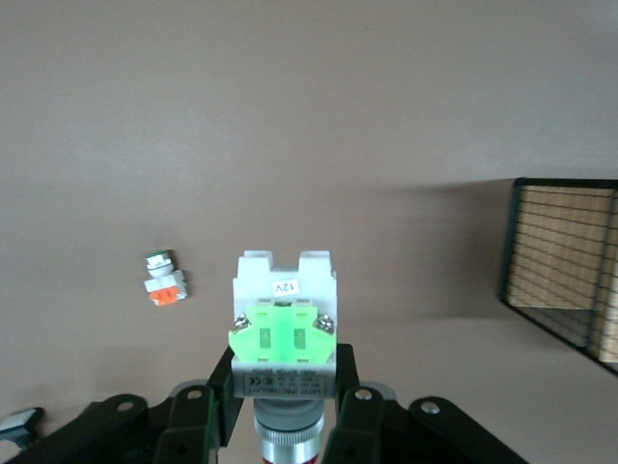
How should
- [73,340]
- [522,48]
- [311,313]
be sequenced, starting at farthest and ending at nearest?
1. [73,340]
2. [522,48]
3. [311,313]

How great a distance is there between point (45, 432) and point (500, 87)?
2.438 feet

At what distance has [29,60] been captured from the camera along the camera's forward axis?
0.43 meters

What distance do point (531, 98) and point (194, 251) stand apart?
0.45 metres

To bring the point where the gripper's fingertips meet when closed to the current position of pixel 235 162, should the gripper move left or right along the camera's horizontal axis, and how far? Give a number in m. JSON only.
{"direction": "left", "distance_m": 0.083}

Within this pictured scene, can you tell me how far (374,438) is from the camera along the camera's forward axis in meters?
0.09

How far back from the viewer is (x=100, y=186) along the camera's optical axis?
1.496 ft

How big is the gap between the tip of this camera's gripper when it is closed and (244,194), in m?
0.32

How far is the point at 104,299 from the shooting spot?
18.92 inches

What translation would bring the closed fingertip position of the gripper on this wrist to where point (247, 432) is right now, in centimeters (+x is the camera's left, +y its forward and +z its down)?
(7.8, 34.9, 20.8)

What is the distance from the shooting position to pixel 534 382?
0.50 m

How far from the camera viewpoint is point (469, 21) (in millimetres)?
425

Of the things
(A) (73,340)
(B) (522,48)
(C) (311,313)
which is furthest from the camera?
(A) (73,340)

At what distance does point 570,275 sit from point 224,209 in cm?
40.7

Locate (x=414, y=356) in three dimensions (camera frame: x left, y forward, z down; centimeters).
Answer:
(-13.6, 49.4, 15.9)

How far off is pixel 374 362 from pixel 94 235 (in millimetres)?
395

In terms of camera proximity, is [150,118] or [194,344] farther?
[194,344]

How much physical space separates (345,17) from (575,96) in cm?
28.6

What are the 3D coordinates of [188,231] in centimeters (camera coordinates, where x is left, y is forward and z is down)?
(15.4, 46.6, -0.6)

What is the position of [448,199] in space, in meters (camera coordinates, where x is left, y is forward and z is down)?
(-0.168, 0.459, -0.045)

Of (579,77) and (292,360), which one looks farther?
(579,77)

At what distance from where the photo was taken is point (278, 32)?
0.43m

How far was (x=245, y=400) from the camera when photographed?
1.659 feet

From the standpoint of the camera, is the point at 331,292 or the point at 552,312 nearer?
the point at 331,292

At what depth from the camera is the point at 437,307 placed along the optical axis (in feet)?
1.58

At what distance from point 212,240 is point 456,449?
41.2 cm

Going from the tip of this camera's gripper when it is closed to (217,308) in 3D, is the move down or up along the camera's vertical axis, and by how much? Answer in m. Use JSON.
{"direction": "down", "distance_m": 0.032}
